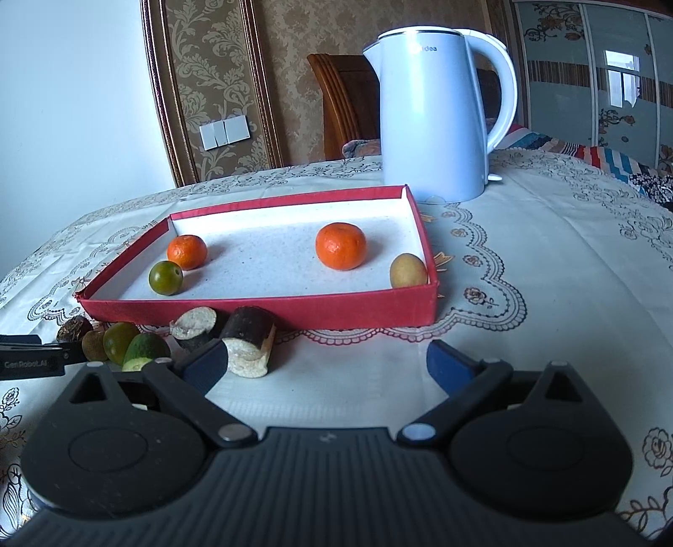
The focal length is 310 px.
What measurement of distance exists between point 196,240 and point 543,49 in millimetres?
3751

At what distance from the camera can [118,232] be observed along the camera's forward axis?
501mm

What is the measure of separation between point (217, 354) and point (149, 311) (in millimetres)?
143

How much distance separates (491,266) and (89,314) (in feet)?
1.234

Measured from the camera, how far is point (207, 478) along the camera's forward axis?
42 mm

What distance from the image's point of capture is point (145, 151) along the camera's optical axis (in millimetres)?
885

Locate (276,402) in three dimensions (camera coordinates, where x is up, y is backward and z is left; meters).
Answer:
(-0.077, -0.163, 0.027)

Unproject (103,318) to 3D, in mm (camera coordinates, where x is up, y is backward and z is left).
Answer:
(-51, -242, 213)

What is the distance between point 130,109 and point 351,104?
856 mm

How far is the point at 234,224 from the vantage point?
1.252 feet

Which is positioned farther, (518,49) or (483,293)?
(518,49)

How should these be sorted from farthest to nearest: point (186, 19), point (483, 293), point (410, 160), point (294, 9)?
1. point (294, 9)
2. point (186, 19)
3. point (410, 160)
4. point (483, 293)

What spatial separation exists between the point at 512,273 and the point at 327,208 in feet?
0.698

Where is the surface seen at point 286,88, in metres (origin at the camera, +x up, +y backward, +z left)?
(0.710, -1.109, 0.158)

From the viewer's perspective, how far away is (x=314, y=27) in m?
1.068

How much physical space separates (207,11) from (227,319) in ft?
3.731

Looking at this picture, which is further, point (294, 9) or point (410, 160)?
point (294, 9)

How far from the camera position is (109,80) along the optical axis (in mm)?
725

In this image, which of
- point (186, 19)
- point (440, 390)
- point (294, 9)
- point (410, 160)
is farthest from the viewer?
point (294, 9)

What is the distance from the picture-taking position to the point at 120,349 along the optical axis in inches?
7.43

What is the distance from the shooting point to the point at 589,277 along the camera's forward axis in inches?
7.81

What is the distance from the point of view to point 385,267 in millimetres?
260

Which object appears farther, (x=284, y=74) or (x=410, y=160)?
(x=284, y=74)
